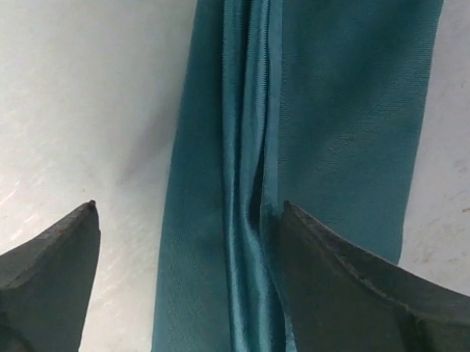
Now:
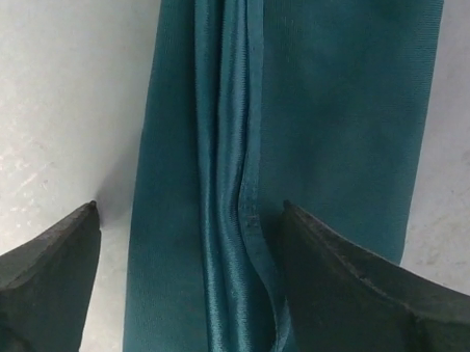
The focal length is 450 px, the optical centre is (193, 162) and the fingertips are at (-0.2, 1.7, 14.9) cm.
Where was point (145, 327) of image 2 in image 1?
[173, 321]
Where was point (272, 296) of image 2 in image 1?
[281, 295]
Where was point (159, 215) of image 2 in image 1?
[188, 220]
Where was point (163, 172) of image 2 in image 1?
[192, 182]
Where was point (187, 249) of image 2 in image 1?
[212, 251]
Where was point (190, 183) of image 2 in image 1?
[216, 192]
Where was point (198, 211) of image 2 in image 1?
[222, 217]
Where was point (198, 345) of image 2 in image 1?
[221, 337]
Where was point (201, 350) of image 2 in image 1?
[224, 342]
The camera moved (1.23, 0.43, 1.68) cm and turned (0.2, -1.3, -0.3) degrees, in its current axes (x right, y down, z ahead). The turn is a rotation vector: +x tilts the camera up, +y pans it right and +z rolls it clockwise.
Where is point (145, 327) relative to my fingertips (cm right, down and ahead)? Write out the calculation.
Same point in image 1: (173, 321)
Lens distortion: small
With the camera's turn undone = (173, 321) rotated by (-0.2, 1.3, 0.3) degrees = (182, 323)
Shift in x = 182 - 145 = 37 px
Pixels from centre = 182 - 193 = -11 px
Depth = (focal length × move right - pixels from centre × move ahead) / shift = (450 × 1.23 - (-11) × 1.68) / 37 = (553.5 - (-18.48)) / 37 = 571.98 / 37 = 15.5 cm
Right of the camera = (x - centre x) × depth / focal length = (145 - 193) × 15.5 / 450 = -1.7 cm
Down from the camera = (y - centre y) × depth / focal length = (327 - 162) × 15.5 / 450 = 5.7 cm
Offset = (right, down, depth) - fingertips = (-1.7, 5.7, 15.5) - (-0.2, 1.7, 14.9) = (-1.5, 4.0, 0.6) cm
Would the fingertips close on that exact spot? no
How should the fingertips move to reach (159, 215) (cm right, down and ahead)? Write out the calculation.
Same point in image 1: (188, 220)
Lens distortion: small
With the camera's turn undone = (188, 220) rotated by (-0.2, 1.3, 0.3) degrees = (198, 222)
Shift in x = 198 - 159 = 39 px
Pixels from centre = 198 - 193 = 5 px
Depth = (focal length × move right - pixels from centre × move ahead) / shift = (450 × 1.23 - 5 × 1.68) / 39 = (553.5 - 8.4) / 39 = 545.1 / 39 = 14.0 cm
Right of the camera = (x - centre x) × depth / focal length = (159 - 193) × 14.0 / 450 = -1.1 cm
Down from the camera = (y - centre y) × depth / focal length = (215 - 162) × 14.0 / 450 = 1.6 cm
Offset = (right, down, depth) - fingertips = (-1.1, 1.6, 14.0) - (-0.2, 1.7, 14.9) = (-0.9, -0.1, -0.9) cm
Would the fingertips close on that exact spot? yes
